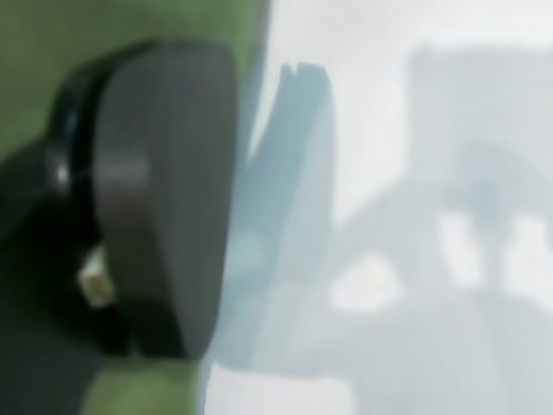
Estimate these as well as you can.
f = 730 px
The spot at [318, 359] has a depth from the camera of 21.0 centimeters.
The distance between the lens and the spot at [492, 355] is 18.9 centimeters.
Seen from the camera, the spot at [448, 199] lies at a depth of 17.9 centimeters.
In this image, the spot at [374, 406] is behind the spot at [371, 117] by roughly 2.8 centimeters.
